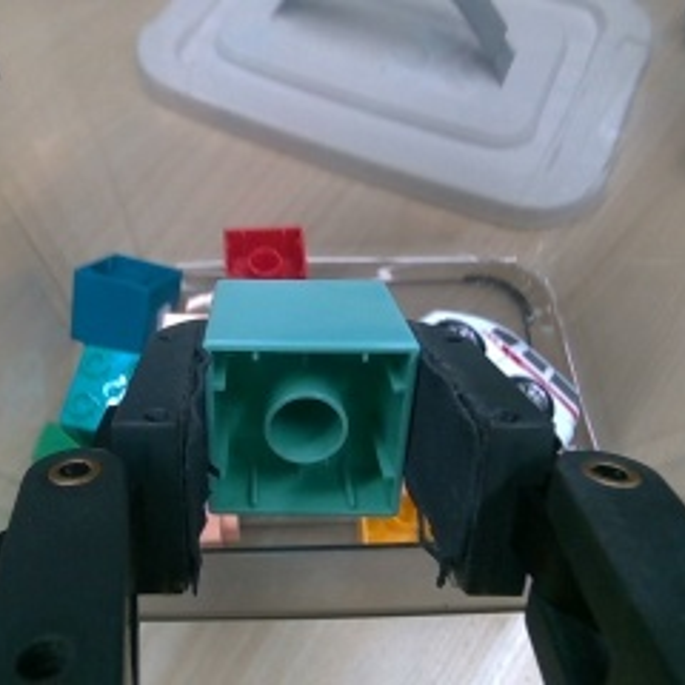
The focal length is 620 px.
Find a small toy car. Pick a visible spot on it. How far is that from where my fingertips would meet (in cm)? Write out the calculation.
Where the fingertips would meet: pixel (303, 384), depth: about 11.4 cm
Small toy car: pixel (538, 378), depth: about 20.4 cm
Forward = object depth - fingertip depth = 20.4 - 11.4 = 9.0 cm
Right of the fingertips: about 8.5 cm
Down from the fingertips: about 0.4 cm
Distance = sqrt(forward^2 + right^2 + down^2) = sqrt(9.0^2 + 8.5^2 + 0.4^2) = 12.4 cm
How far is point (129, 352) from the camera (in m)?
0.230
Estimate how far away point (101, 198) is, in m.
0.293
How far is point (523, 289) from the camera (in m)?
0.263
